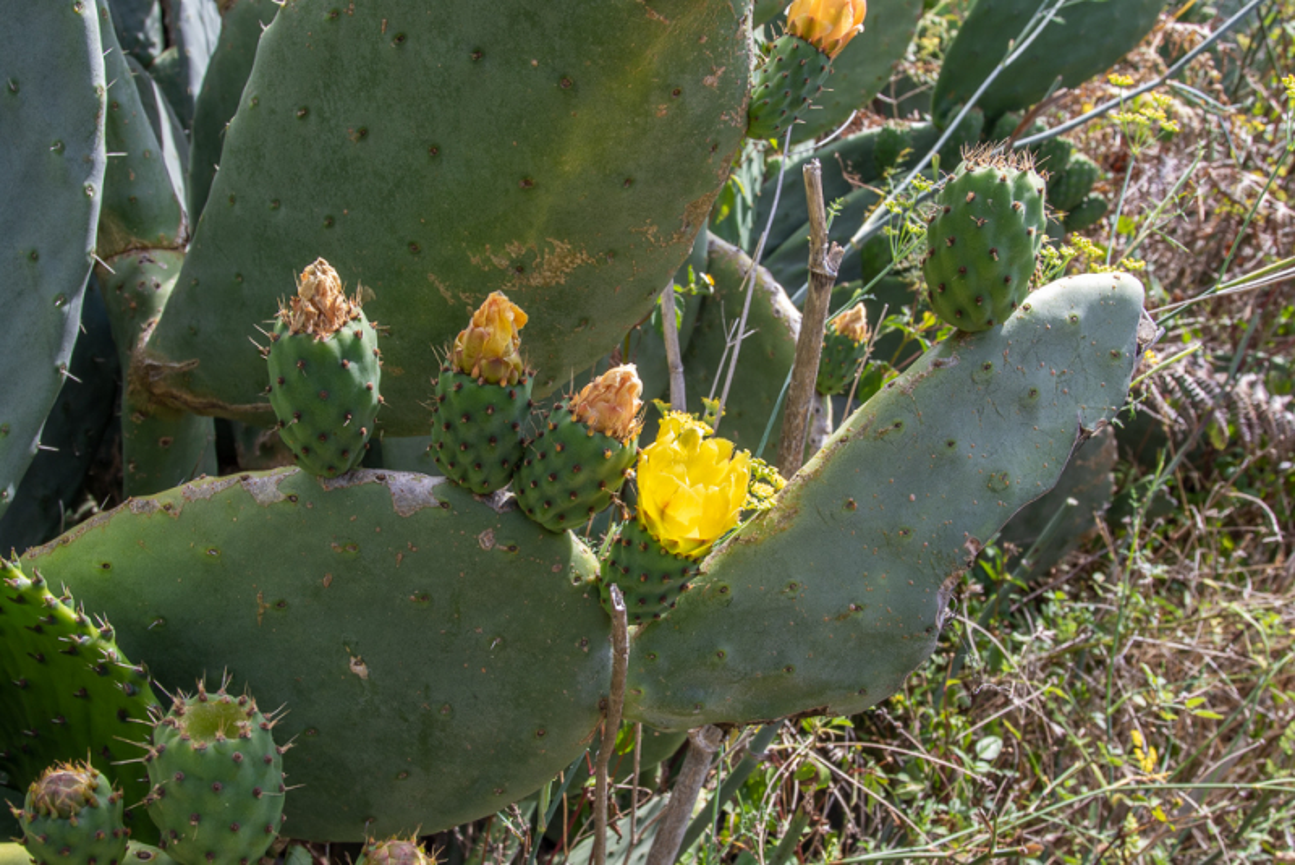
Of the small cactus fruit located at (324,374) and the bare woody stick located at (808,324), the lower depth value goes to the small cactus fruit.
From the lens, the small green cactus segment located at (360,634) is about 19.9in away.
The range from the camera to the yellow cactus flower located at (690,486) is 18.2in.
Seen from the camera, the cactus bud located at (491,342) lies at a depth of 18.1in.
In this photo, of pixel (586,579) and pixel (295,230), the more distant one is pixel (295,230).
The scene depth at pixel (722,656) is 20.9in.
In this image, the depth of pixel (701,460) is roughly 18.4in.
Measured point to point, the bare woody stick located at (808,324) and the small cactus fruit located at (324,374) are 9.7in apart.
